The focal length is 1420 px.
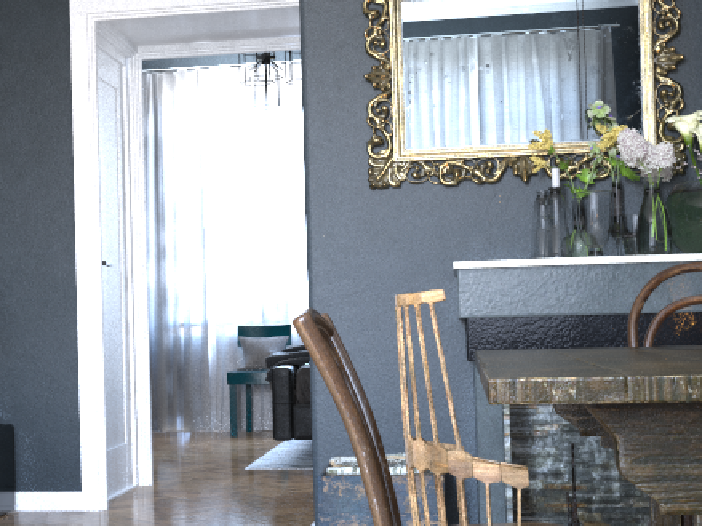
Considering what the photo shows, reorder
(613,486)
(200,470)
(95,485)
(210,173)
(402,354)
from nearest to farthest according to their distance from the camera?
(402,354), (613,486), (95,485), (200,470), (210,173)

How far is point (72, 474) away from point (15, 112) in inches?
64.6

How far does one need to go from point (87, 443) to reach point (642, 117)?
276 centimetres

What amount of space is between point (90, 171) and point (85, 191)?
0.09m

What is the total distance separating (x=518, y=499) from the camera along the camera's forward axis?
101 inches

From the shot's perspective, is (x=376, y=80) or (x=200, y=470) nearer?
(x=376, y=80)

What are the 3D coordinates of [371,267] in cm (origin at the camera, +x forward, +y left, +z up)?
(497, -7, -2)

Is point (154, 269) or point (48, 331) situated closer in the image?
point (48, 331)

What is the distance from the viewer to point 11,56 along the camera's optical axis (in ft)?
20.6

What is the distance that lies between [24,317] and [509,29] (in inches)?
101

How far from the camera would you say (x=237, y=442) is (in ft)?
31.8

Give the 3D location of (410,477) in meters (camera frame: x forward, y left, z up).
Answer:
(2.74, -0.11, -0.41)

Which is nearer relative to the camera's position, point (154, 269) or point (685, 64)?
point (685, 64)

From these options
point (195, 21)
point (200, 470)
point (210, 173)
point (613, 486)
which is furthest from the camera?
point (210, 173)

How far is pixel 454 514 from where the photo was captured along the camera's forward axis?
4.92 m

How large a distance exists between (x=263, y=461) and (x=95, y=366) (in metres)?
2.30

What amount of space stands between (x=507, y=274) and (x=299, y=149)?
6.56 meters

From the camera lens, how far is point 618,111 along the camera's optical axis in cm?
492

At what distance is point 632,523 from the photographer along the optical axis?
4.83 m

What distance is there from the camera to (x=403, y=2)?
498 cm

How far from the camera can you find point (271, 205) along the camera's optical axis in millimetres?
10763

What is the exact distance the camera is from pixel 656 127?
16.0 feet

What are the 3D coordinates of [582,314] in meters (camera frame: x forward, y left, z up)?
(4.32, -0.68, -0.15)
